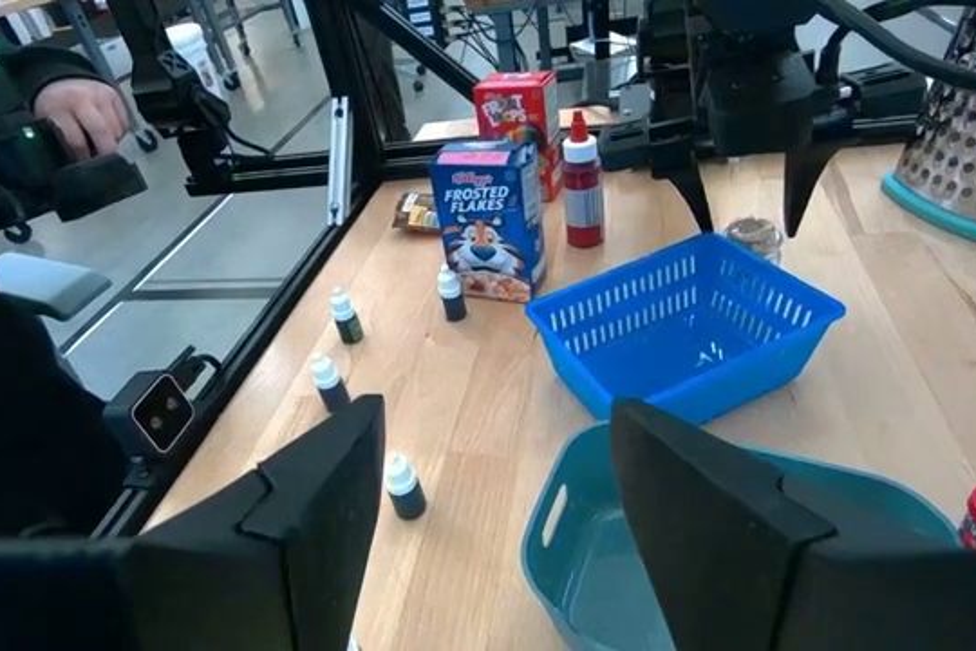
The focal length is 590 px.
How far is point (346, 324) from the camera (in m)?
0.481
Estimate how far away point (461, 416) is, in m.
0.400
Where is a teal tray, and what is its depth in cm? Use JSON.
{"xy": [600, 559], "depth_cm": 29.8}
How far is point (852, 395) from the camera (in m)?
0.352
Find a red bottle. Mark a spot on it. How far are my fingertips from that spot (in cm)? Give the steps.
Where the fingertips would meet: pixel (506, 423), depth: about 10.9 cm
Red bottle: pixel (582, 190), depth: about 49.7 cm
Forward = object depth - fingertip depth = 49.7 - 10.9 = 38.8 cm
Right of the fingertips: about 10.3 cm
Down from the fingertips: about -13.0 cm
Straight-line distance = sqrt(forward^2 + right^2 + down^2) = sqrt(38.8^2 + 10.3^2 + (-13.0)^2) = 42.2 cm
